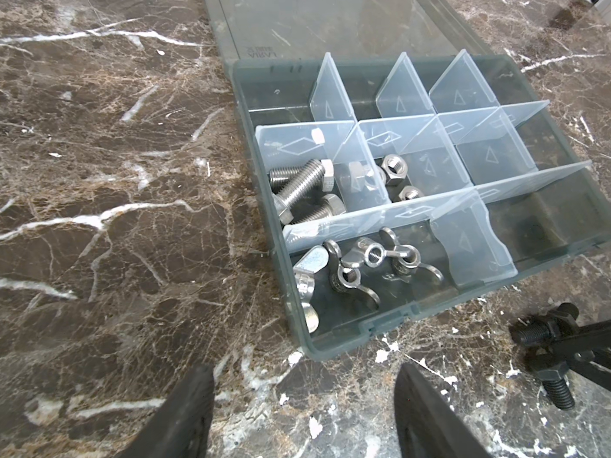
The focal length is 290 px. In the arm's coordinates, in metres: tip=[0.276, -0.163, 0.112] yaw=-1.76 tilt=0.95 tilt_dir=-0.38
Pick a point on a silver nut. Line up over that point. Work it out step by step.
Silver nut: pixel (394, 166)
Going straight down, the gripper lands at: (261, 374)
Gap right in the image ≈ 0.111 m
Gap up in the image ≈ 0.159 m
Image right, in the arm's axes = (cos(yaw), sin(yaw)) = (cos(-1.76), sin(-1.76)) = (-0.188, -0.982)
Image up, in the arm's axes = (-sin(yaw), cos(yaw)) = (0.982, -0.188)
Move = gap right × image right + gap up × image up = 0.111 × (-0.188, -0.982) + 0.159 × (0.982, -0.188) = (0.135, -0.139) m
Target = tip + move = (0.276, -0.163) + (0.135, -0.139) = (0.411, -0.302) m
Length of the move = √(0.135² + (-0.139)²) = 0.194 m
Lined up already (within 0.02 m)? 0.194 ≥ 0.02, so no
